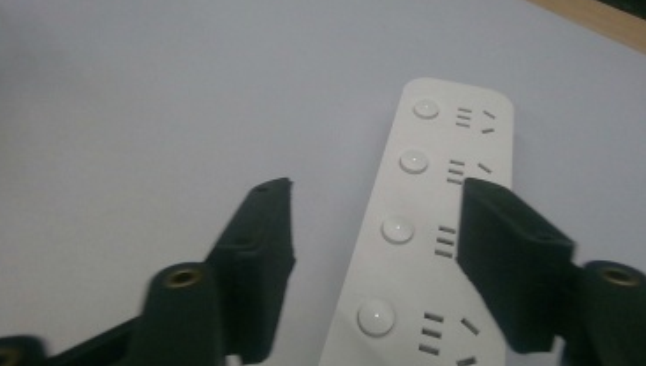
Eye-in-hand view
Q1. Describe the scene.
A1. Two dark gripper fingers reach in from the bottom of the view over a plain, pale grey surface. A white power strip with several sets of outlet slots and a row of round buttons lies on the surface, partly hidden by the right finger. A brown edge shows in the top right corner.

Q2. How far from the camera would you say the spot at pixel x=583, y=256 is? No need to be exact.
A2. around 19 cm

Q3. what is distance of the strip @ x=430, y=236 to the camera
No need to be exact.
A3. around 17 cm

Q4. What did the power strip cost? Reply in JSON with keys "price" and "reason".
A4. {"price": null, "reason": "The photo can't show what it cost."}

